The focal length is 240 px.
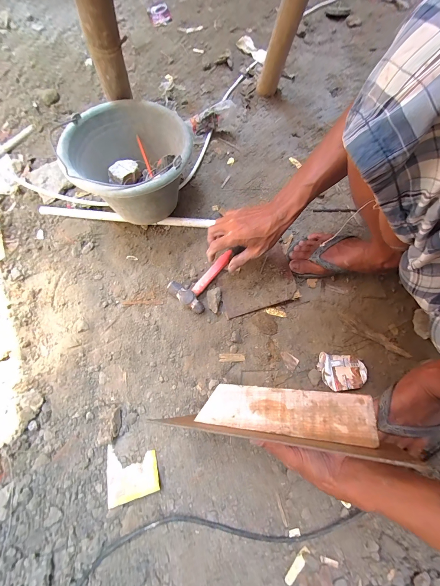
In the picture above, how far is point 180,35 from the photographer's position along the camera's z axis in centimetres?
79.6

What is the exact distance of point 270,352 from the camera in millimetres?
525

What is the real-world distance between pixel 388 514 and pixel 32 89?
3.883 ft

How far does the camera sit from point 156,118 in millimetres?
527

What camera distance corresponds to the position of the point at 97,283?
58.2 centimetres

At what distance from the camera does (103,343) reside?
53.9 cm

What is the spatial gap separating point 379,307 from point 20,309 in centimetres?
82.7

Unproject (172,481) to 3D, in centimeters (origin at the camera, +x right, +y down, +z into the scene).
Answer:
(-8.7, 34.9, 44.9)

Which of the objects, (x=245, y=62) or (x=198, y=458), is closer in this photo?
(x=198, y=458)

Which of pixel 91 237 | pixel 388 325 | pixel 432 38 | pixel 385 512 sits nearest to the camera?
pixel 432 38

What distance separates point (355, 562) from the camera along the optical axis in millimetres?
414

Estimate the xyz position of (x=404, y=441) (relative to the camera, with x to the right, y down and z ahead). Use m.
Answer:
(0.332, 0.267, 0.437)

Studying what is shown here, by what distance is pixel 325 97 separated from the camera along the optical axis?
73.4 cm

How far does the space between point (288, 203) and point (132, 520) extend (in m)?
0.610

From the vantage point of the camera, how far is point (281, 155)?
680 mm

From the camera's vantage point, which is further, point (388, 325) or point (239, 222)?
point (388, 325)

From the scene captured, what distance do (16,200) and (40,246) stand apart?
0.164 meters

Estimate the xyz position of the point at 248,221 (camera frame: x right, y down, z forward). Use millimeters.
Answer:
(51, -129, 439)

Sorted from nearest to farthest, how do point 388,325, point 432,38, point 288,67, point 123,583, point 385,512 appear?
point 432,38
point 385,512
point 123,583
point 388,325
point 288,67

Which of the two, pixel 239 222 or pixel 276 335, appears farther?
pixel 276 335

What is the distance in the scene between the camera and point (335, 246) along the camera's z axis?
0.539 metres

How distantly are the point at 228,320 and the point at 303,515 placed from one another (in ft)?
1.248

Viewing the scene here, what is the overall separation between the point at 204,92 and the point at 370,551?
1.145 metres
